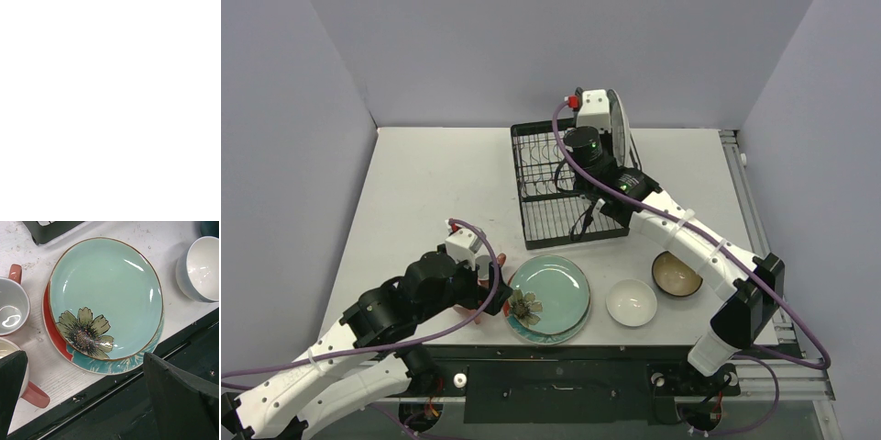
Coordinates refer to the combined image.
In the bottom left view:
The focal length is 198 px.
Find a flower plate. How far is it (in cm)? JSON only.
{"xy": [106, 298], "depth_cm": 33.6}
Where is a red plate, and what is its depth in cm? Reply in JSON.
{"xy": [51, 331], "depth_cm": 29.7}
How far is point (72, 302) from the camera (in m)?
0.318
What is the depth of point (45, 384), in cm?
31.8
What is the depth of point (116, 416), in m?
0.345
